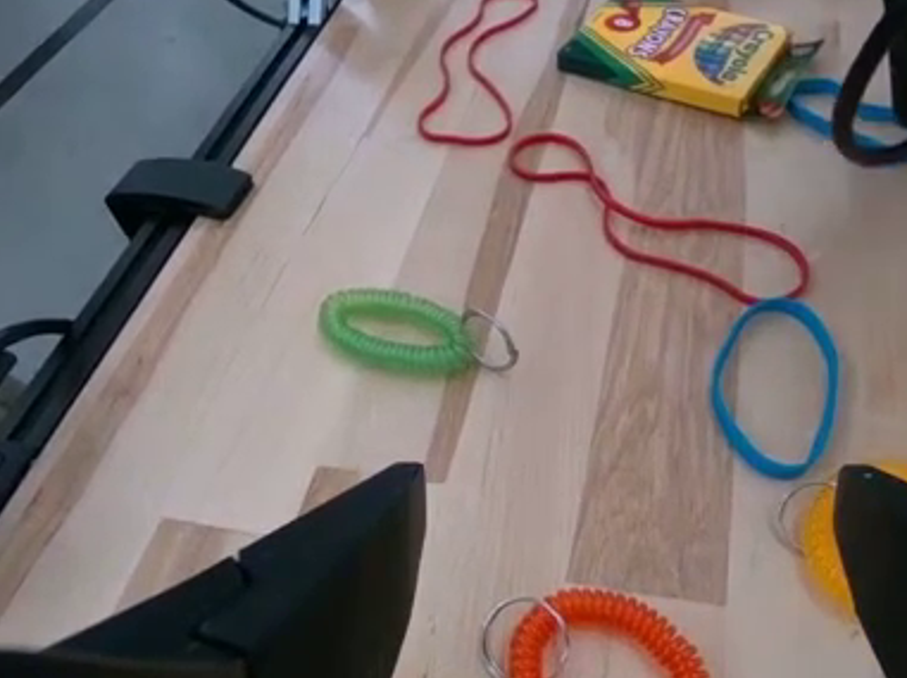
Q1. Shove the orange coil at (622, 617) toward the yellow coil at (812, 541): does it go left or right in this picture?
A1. right

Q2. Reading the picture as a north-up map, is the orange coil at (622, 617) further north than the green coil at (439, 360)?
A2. no

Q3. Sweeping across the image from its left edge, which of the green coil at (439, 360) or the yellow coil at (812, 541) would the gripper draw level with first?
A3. the green coil

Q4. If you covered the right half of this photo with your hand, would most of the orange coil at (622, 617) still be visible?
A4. no

